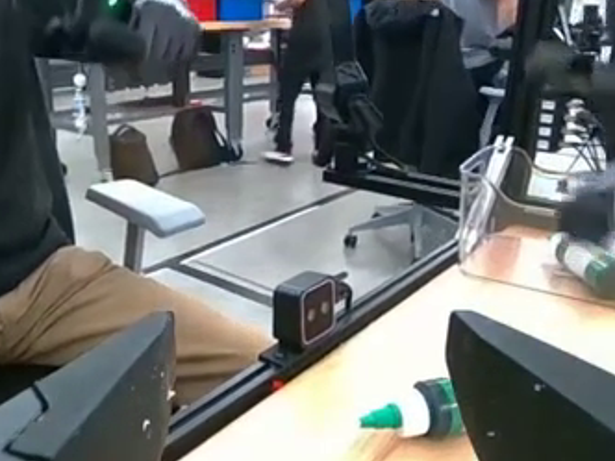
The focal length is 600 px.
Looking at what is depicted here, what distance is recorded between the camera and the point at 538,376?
8.1cm

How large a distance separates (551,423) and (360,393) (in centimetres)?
35.2

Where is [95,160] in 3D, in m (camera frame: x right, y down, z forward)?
(-1.256, -0.417, 3.468)

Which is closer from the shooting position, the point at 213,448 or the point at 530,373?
the point at 530,373

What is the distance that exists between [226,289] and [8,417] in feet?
7.545

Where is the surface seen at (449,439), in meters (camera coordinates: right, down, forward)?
(0.086, 0.129, 0.376)

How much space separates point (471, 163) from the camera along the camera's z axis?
2.324ft

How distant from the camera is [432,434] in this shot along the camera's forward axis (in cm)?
36.0

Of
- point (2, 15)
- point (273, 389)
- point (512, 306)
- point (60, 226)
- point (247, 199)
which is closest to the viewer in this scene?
point (273, 389)

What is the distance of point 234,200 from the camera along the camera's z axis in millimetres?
3430

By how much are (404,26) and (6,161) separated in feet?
6.830

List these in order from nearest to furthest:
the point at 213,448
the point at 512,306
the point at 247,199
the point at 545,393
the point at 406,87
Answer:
the point at 545,393 < the point at 213,448 < the point at 512,306 < the point at 406,87 < the point at 247,199

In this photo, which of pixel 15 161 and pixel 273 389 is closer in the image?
pixel 273 389

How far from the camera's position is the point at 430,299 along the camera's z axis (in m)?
0.567

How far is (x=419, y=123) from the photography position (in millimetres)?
2553

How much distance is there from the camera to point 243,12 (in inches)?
142.30

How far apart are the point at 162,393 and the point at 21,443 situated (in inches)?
1.41

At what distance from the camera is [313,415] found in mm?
391

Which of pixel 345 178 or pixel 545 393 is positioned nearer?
pixel 545 393

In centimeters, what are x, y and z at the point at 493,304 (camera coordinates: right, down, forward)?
(16.8, 6.7, 56.0)

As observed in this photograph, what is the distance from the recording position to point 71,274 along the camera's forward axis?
0.781 m

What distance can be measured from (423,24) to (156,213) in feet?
6.126

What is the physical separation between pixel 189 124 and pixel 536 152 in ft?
10.227
